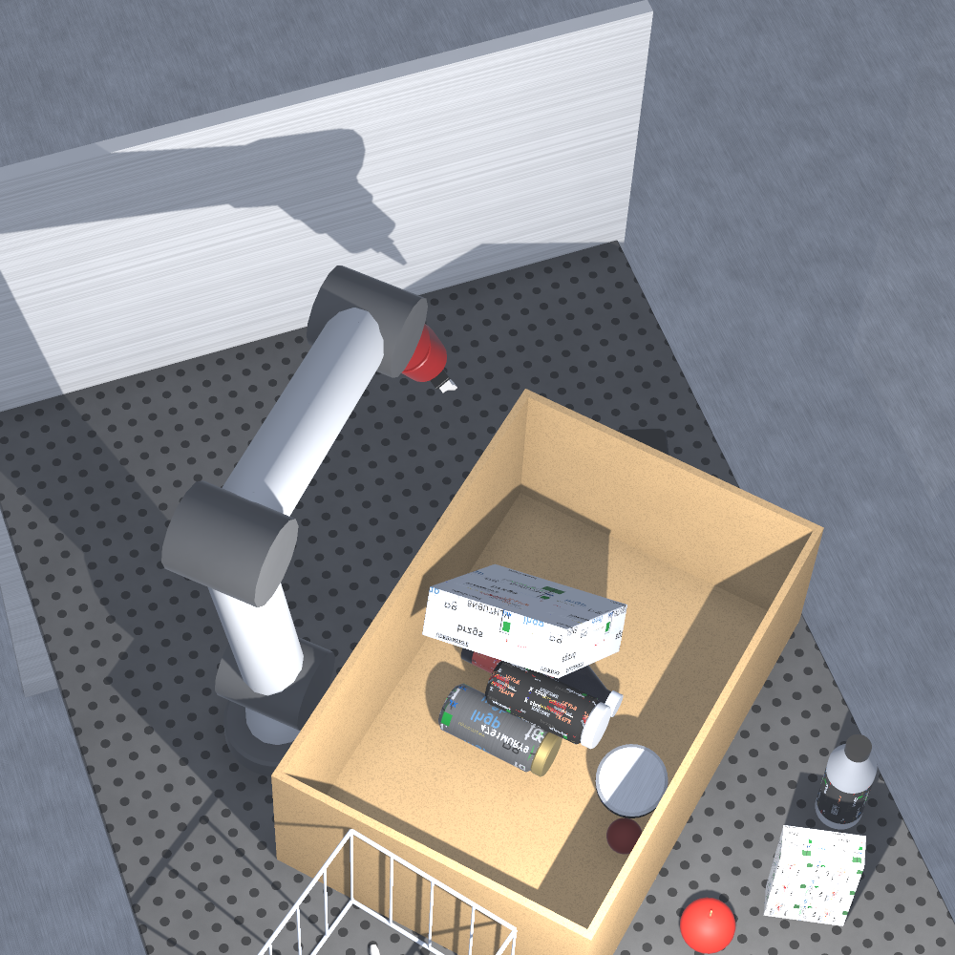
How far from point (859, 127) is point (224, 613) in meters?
2.271

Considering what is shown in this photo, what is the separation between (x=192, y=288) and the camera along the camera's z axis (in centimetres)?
353.1

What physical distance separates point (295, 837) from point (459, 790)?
9.23 inches

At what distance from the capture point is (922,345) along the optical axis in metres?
4.636

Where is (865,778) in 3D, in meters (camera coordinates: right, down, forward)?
(0.449, 0.349, 3.221)

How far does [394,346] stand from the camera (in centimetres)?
314.2

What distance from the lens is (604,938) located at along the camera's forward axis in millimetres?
3085

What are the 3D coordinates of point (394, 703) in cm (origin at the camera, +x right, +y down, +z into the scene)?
(-10.1, 27.5, 338.7)

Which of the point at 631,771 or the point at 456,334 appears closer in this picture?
the point at 631,771

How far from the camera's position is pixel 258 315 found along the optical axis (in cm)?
363.0

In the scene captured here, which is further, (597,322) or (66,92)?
(66,92)

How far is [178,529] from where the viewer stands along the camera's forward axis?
2825mm

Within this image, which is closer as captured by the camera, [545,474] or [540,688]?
[540,688]

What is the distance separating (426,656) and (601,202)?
2.249ft

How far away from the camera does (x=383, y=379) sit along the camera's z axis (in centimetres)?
364.7

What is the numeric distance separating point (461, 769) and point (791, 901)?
1.396 ft

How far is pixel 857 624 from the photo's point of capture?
4343 mm
